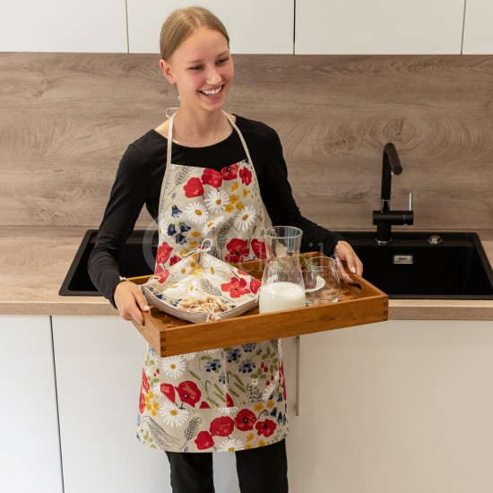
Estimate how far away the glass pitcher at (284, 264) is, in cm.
161.5
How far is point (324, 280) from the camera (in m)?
1.683
